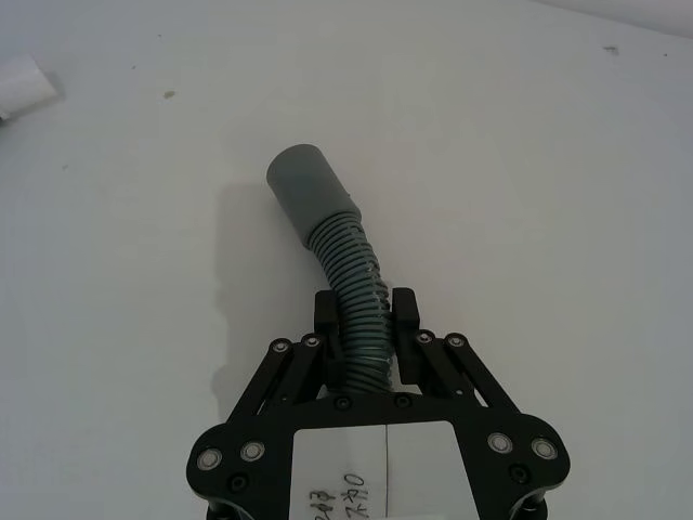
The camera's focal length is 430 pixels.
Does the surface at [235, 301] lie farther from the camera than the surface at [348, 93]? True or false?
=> False.
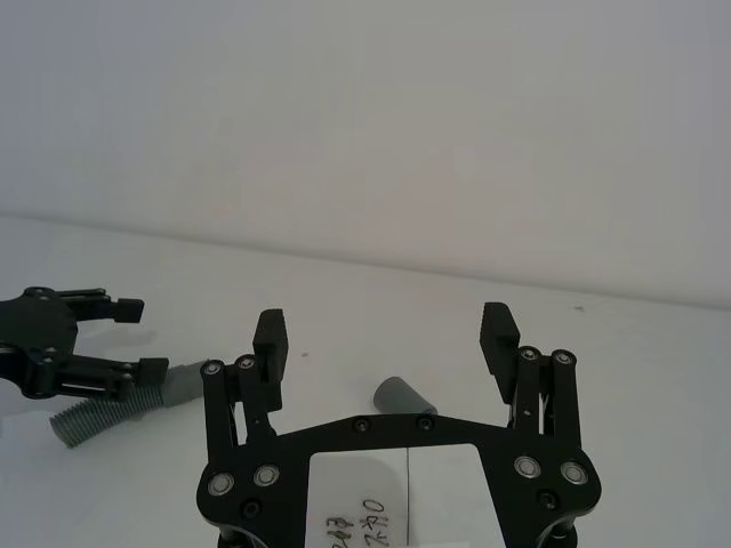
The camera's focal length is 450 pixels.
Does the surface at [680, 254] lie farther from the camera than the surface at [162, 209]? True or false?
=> False.
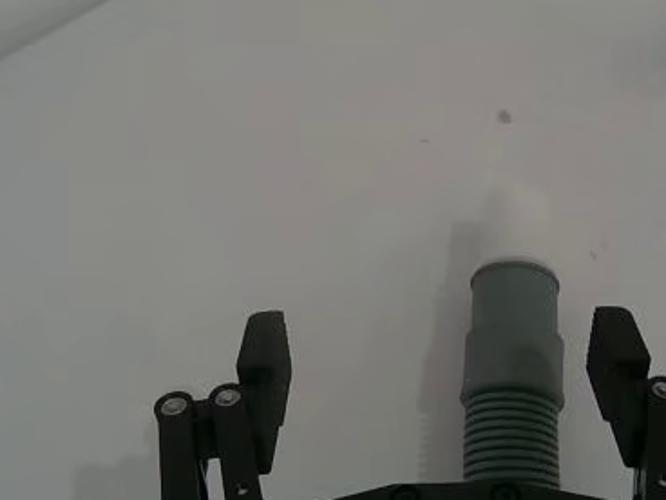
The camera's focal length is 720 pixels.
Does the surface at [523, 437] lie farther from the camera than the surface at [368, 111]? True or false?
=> False.
